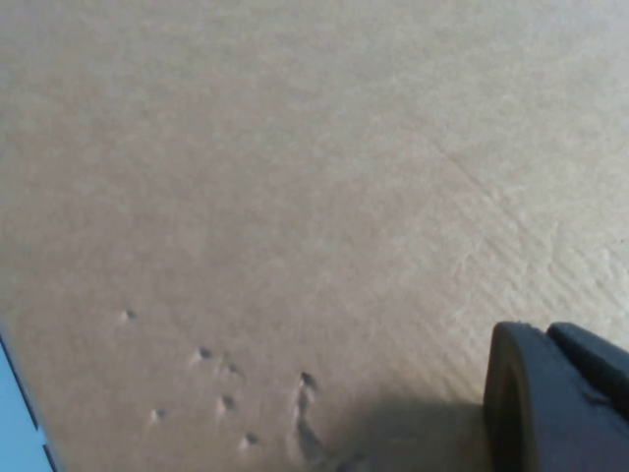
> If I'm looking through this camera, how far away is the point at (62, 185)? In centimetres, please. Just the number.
14.2
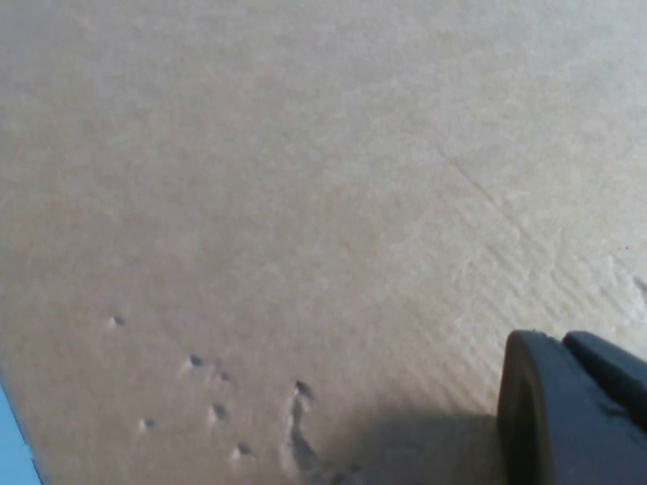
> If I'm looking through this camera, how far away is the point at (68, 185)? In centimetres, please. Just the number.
14.4
